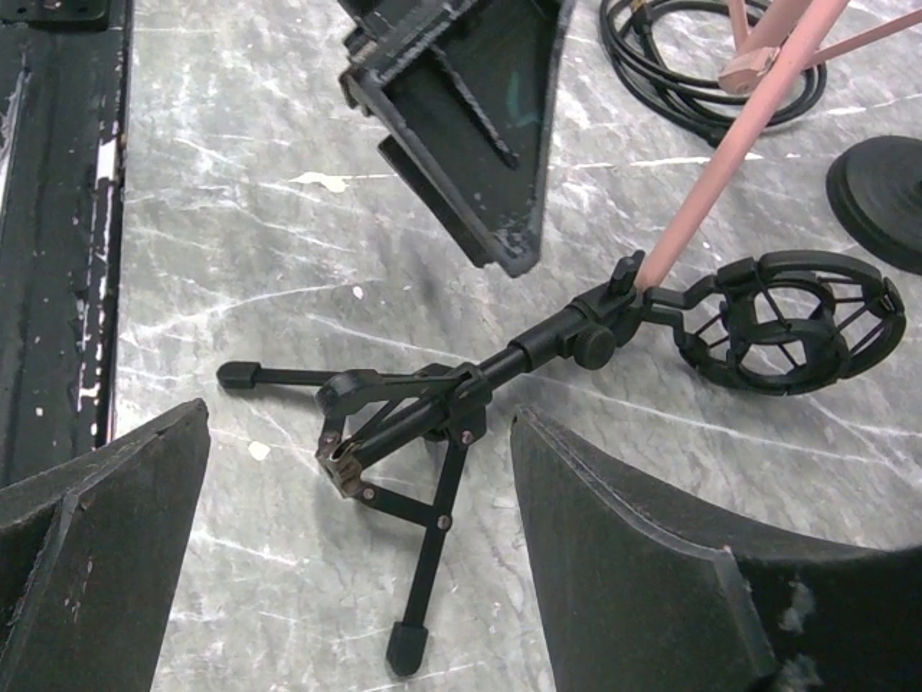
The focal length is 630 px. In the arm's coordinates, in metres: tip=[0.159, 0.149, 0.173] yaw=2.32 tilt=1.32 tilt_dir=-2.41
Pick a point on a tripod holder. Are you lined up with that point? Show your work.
Tripod holder: pixel (591, 327)
Going straight down, the gripper lands at: (340, 536)
Error right in the image ≈ 0.118 m
Error up in the image ≈ 0.092 m
Image right, in the arm's axes = (cos(yaw), sin(yaw)) = (cos(2.32), sin(2.32)) = (-0.681, 0.732)
Image up, in the arm's axes = (-sin(yaw), cos(yaw)) = (-0.732, -0.681)
Move = error right × image right + error up × image up = 0.118 × (-0.681, 0.732) + 0.092 × (-0.732, -0.681) = (-0.148, 0.024) m
Target = tip + move = (0.159, 0.149) + (-0.148, 0.024) = (0.011, 0.173) m
Length of the move = √((-0.148)² + 0.024²) = 0.150 m
Lined up (within 0.02 m)? 0.150 ≥ 0.02, so no
